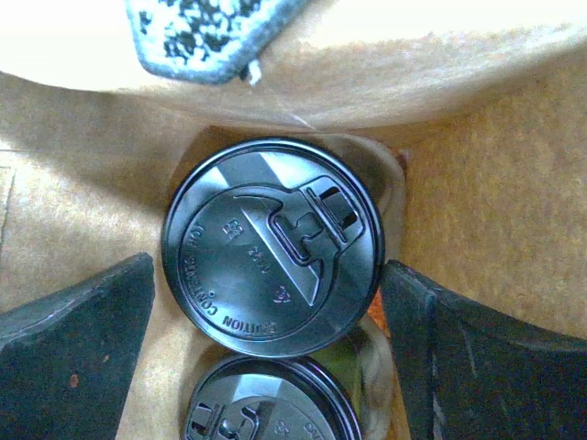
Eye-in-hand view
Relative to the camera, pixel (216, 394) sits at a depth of 159 mm.
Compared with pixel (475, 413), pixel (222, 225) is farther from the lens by 58 mm.
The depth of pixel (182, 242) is 136 mm.
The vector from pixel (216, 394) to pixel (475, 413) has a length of 111 mm.
